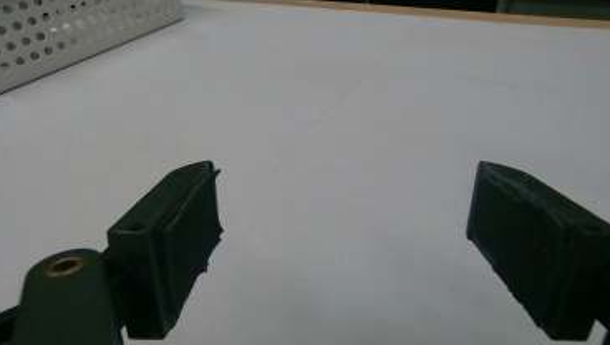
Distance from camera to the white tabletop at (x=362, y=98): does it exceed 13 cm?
Yes.

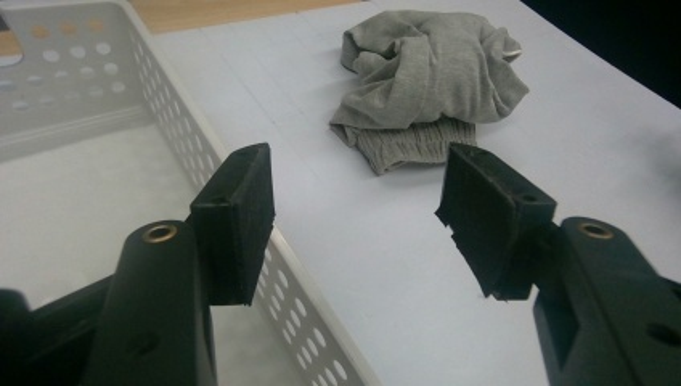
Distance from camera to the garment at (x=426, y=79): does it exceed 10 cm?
Yes.

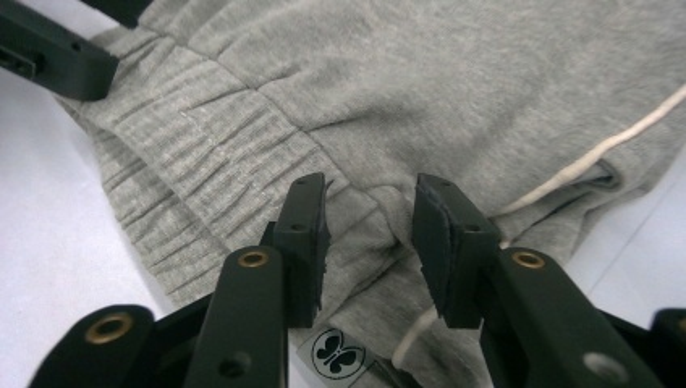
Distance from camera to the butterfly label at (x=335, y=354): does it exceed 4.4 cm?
Yes.

